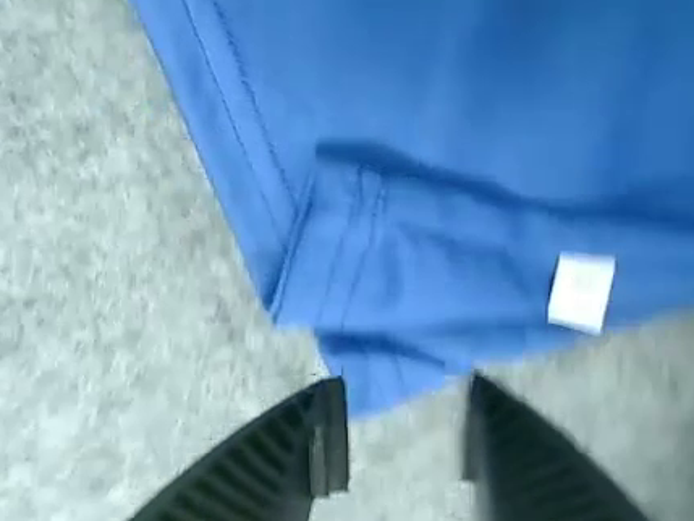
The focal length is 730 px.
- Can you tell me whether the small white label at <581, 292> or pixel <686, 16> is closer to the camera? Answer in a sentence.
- Of the two, the small white label at <581, 292> and pixel <686, 16>, the one nearest the camera is pixel <686, 16>.
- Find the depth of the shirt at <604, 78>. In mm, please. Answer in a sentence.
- Along the camera's viewing axis, the shirt at <604, 78> is 172 mm out.
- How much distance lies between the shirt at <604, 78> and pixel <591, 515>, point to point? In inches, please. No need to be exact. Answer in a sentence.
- The real-world distance between the shirt at <604, 78> and pixel <591, 515> is approximately 4 in.
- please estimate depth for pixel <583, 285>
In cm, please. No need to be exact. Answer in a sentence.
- The distance from the camera to pixel <583, 285> is 19 cm.
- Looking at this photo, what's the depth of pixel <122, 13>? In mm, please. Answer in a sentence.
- Pixel <122, 13> has a depth from the camera of 162 mm.
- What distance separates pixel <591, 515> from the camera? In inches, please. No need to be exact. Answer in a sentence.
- Measured from the camera, pixel <591, 515> is 4 in away.
